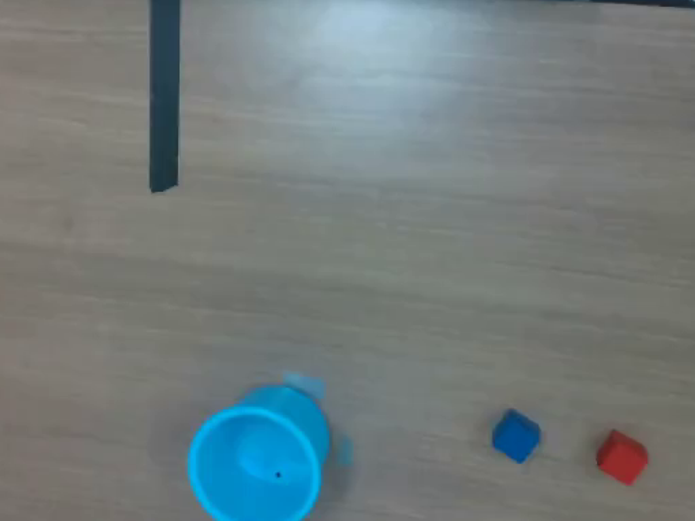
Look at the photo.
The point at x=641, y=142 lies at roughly 576 millimeters from the camera.
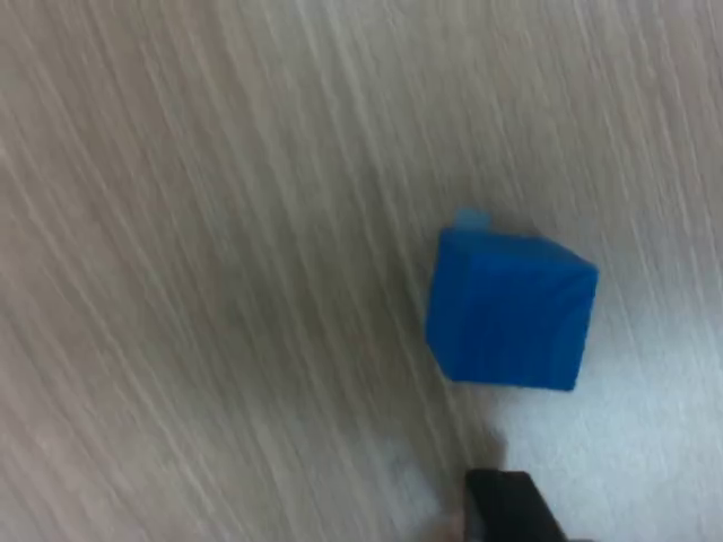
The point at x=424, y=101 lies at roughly 143 millimeters from the camera.
